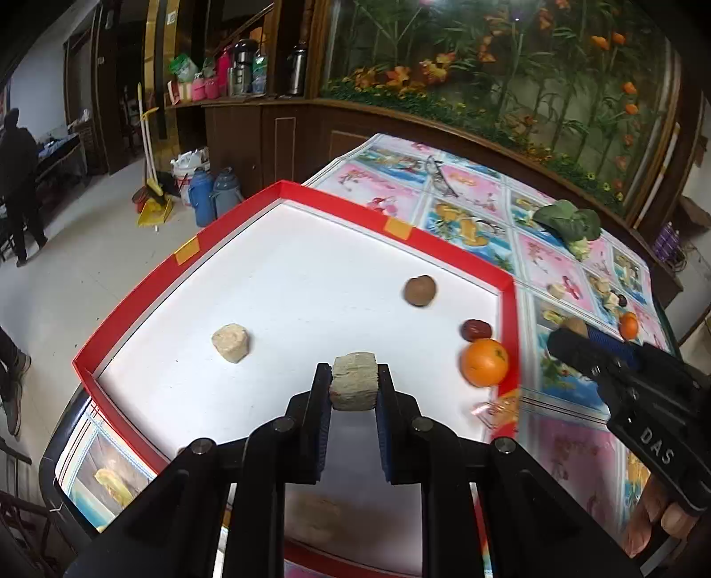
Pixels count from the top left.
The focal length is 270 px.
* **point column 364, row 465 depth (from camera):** 0.128 metres
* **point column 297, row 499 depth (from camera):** 0.110 metres
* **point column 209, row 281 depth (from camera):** 0.189 metres
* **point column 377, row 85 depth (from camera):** 0.945 metres
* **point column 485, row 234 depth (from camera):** 0.324 metres
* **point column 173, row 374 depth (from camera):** 0.138 metres
